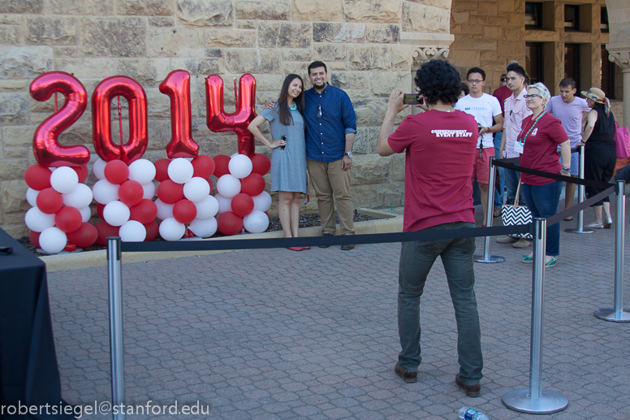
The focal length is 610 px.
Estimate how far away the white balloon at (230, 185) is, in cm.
693.4
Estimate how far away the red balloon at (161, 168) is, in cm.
674.6
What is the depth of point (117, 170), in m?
6.230
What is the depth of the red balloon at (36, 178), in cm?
609.0
